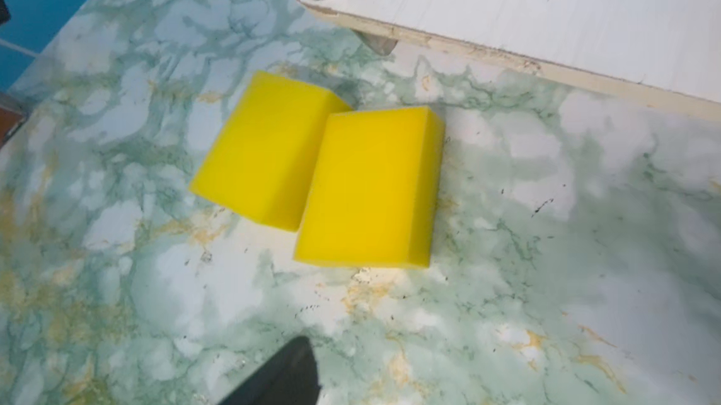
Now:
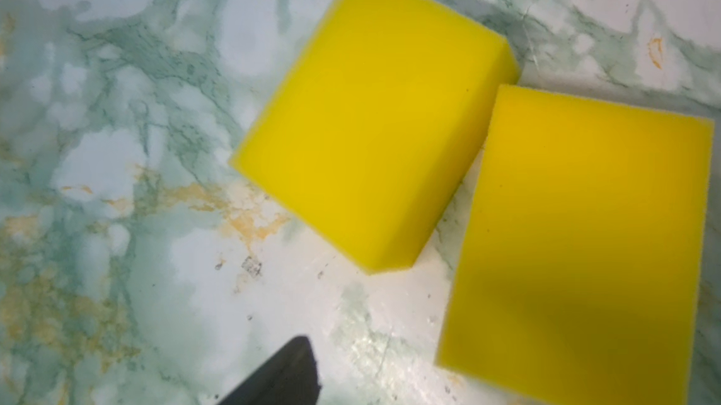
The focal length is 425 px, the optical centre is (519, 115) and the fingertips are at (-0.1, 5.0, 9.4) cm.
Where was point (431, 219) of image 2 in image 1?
[301, 193]
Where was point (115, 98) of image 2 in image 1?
[123, 184]
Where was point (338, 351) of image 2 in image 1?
[256, 290]
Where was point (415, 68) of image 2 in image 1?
[284, 115]
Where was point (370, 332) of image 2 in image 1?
[273, 274]
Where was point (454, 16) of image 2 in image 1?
[304, 85]
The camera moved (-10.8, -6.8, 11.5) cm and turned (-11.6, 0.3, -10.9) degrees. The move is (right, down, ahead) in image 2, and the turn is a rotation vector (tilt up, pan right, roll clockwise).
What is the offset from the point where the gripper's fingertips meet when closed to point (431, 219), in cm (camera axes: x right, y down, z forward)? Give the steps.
In image 1: (301, 193)
Lens distortion: small
Corrected for the turn = (301, 193) rotated by (11.6, -0.3, 10.9) degrees = (297, 64)
Shift in y = 64 - 219 = -155 px
Pixels from centre = 64 - 115 = -51 px
Depth = (focal length · move down - pixels from centre · move ahead) / shift = (425 · (-6.8) - (-51) · 11.5) / (-155) = (-2890 - (-586.5)) / (-155) = -2303.5 / (-155) = 14.9 cm
Right of the camera ≈ -3.1 cm
Down from the camera ≈ 3.4 cm
Offset = (right, down, depth) - fingertips = (-3.1, 3.4, 14.9) - (-0.1, 5.0, 9.4) = (-3.0, -1.6, 5.5) cm
If I closed now, would that point be between the fingertips? no
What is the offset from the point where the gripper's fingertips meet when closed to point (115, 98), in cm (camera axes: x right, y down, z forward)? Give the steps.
In image 1: (123, 184)
Lens distortion: small, but non-square pixels can throw off triangulation
Estimated depth ≈ 20.9 cm
Right of the camera ≈ -20.1 cm
Down from the camera ≈ -0.8 cm
Offset = (right, down, depth) - fingertips = (-20.1, -0.8, 20.9) - (-0.1, 5.0, 9.4) = (-20.0, -5.8, 11.5) cm
If I closed now, would that point be between the fingertips? no
